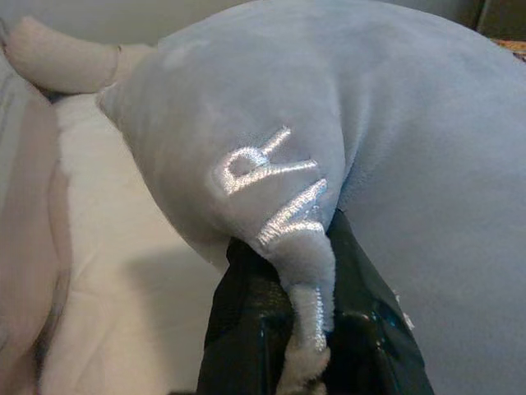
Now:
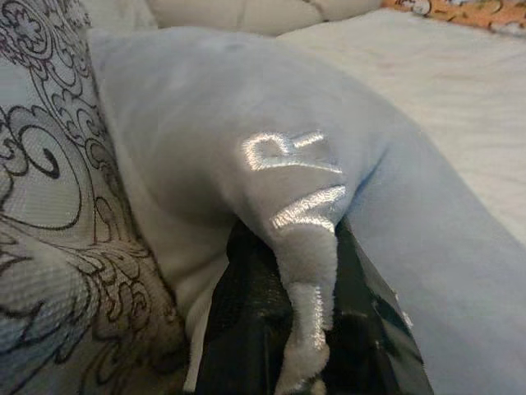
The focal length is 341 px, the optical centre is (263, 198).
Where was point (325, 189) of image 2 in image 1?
moved
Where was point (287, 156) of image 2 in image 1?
moved
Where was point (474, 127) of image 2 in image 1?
hidden
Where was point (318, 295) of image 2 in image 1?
moved
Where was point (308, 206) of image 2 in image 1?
moved
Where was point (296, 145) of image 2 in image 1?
moved
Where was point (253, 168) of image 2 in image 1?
moved
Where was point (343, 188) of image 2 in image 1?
moved
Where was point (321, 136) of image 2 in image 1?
moved
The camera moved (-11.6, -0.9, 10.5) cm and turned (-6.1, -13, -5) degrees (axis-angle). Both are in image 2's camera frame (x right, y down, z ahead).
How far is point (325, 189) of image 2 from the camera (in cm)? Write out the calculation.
Same point in image 1: it moved, so can't triangulate
Depth by eye ≈ 6.7 cm
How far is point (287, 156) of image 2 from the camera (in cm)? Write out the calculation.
Same point in image 1: it moved, so can't triangulate
Depth by eye ≈ 7.2 cm
